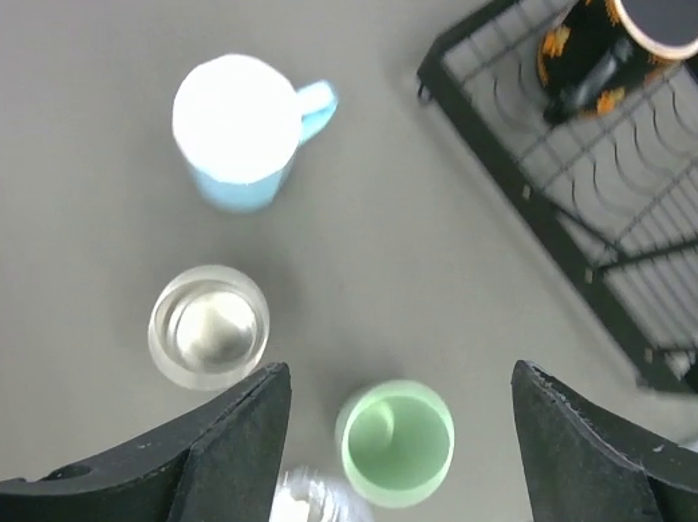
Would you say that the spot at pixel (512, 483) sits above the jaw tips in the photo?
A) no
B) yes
A

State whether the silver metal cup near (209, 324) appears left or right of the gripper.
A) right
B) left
B

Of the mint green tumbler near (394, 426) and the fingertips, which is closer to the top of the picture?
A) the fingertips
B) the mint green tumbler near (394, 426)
A

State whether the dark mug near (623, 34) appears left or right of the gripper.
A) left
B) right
B

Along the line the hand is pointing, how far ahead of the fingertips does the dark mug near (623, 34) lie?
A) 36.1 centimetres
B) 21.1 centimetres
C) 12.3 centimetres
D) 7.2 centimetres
A

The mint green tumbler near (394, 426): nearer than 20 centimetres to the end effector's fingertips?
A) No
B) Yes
A

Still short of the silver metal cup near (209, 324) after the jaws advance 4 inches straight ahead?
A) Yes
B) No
A

